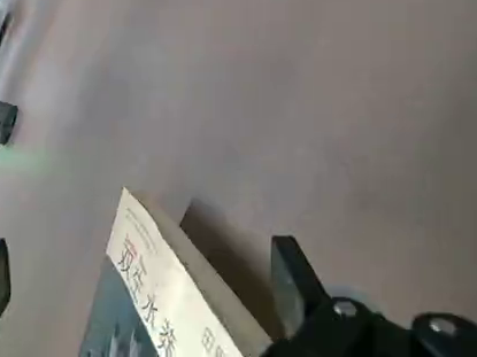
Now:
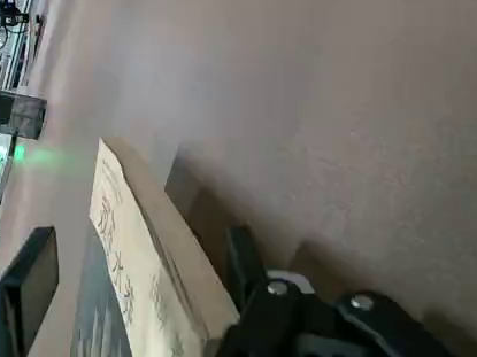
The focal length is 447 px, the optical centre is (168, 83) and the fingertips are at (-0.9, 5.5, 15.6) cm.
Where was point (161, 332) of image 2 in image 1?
out of view
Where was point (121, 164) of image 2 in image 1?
[153, 219]
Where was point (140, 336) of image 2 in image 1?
out of view
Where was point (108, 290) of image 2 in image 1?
[134, 324]
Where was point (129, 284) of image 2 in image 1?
[167, 325]
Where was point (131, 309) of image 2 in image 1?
[170, 345]
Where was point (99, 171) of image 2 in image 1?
[121, 216]
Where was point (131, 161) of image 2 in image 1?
[161, 216]
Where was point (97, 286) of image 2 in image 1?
[116, 317]
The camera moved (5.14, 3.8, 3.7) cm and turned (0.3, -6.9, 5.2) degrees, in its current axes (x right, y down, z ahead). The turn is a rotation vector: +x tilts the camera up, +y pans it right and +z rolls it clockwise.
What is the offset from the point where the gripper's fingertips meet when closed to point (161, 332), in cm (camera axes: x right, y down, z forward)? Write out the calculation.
Match in image 1: out of view, so can't triangulate
Depth ≈ 12.9 cm
Right of the camera = (x − centre x) × depth ÷ focal length = (161 − 168) × 12.9 ÷ 447 = -0.2 cm
Down from the camera = (y − centre y) × depth ÷ focal length = (332 − 83) × 12.9 ÷ 447 = 7.2 cm
Offset = (right, down, depth) − fingertips = (-0.2, 7.2, 12.9) − (-0.9, 5.5, 15.6) = (0.7, 1.7, -2.7) cm
Between the fingers? maybe
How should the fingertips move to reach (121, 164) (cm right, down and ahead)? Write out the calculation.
Match in image 1: (153, 219)
Lens distortion: small
With the camera's turn undone = (153, 219) rotated by (-0.3, 6.9, -5.2) degrees = (219, 221)
Shift in x = 219 − 121 = 98 px
Pixels from centre = 219 − 168 = 51 px
Depth = (focal length × move right − pixels from centre × move ahead) ÷ shift = (447 × 5.14 − 51 × 3.7) ÷ 98 = (2297.58 − 188.7) ÷ 98 = 2108.88 ÷ 98 = 21.5 cm
Right of the camera = (x − centre x) × depth ÷ focal length = (121 − 168) × 21.5 ÷ 447 = -2.3 cm
Down from the camera = (y − centre y) × depth ÷ focal length = (164 − 83) × 21.5 ÷ 447 = 3.9 cm
Offset = (right, down, depth) − fingertips = (-2.3, 3.9, 21.5) − (-0.9, 5.5, 15.6) = (-1.4, -1.6, 5.9) cm
Between the fingers? no
